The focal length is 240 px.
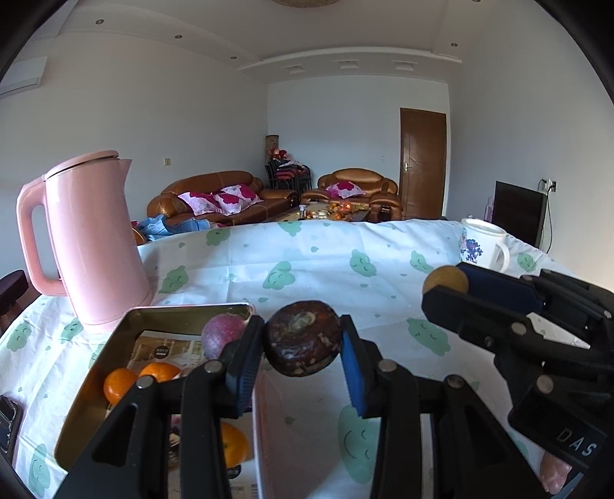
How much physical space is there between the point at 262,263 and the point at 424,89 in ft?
15.444

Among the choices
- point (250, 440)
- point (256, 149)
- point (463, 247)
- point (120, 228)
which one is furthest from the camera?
point (256, 149)

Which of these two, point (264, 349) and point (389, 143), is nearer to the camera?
point (264, 349)

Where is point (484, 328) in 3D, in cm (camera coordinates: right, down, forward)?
(7.1, 2.5, 6.7)

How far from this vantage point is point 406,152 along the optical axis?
359.0cm

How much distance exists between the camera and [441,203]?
370.4cm

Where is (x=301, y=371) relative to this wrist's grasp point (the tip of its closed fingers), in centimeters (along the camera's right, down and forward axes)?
(0.1, 1.2, -3.7)

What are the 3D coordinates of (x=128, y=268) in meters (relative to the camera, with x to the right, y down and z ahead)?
(-0.233, 0.008, 0.255)

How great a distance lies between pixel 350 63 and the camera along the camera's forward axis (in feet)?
9.374

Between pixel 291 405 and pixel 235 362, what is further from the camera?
pixel 291 405

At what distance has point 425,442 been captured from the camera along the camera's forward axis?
0.396 feet

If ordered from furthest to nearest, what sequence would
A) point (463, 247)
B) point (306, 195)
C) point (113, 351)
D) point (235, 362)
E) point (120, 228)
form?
point (306, 195), point (463, 247), point (120, 228), point (113, 351), point (235, 362)

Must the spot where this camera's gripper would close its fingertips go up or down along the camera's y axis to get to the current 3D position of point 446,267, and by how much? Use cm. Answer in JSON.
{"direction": "up", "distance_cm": 3.2}

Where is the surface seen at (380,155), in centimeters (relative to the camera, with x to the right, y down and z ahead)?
(145.6, -194.0, 375.6)

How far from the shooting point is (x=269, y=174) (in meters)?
4.084

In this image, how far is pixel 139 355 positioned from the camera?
195 mm

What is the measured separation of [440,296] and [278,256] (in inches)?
12.72

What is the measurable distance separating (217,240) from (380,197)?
3303 millimetres

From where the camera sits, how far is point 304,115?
3915 mm

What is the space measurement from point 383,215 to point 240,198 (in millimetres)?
1954

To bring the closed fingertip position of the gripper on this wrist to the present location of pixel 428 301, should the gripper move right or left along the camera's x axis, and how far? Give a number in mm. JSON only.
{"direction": "right", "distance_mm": 58}

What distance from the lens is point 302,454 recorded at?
12.6 cm

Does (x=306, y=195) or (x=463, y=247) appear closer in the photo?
(x=463, y=247)

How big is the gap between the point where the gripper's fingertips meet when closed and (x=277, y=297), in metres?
0.191

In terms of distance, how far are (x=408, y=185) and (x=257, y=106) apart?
3.251 meters

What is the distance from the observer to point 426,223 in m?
0.461

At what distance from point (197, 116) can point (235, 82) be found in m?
1.213
